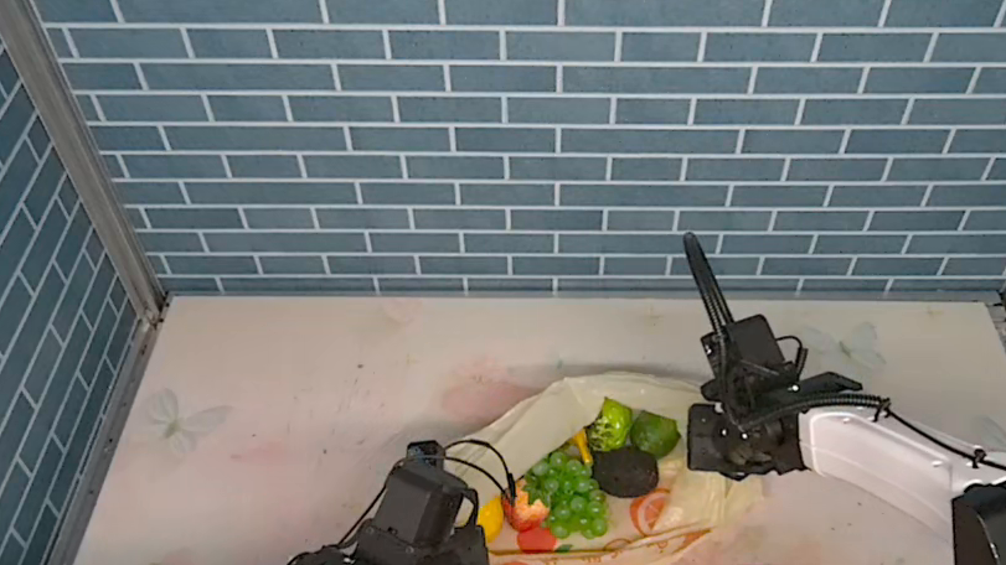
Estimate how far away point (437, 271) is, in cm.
124.3
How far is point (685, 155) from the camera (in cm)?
109.9
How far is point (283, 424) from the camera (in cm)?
109.7
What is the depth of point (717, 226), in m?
1.181
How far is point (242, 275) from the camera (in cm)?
124.9
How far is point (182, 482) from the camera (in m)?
1.058
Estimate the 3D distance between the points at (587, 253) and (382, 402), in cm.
33.6
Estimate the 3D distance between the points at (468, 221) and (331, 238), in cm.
18.4
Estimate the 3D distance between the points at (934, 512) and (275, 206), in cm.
87.5
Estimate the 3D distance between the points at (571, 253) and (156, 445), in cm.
57.1
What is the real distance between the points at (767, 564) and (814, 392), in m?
0.312
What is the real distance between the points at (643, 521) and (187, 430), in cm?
55.1
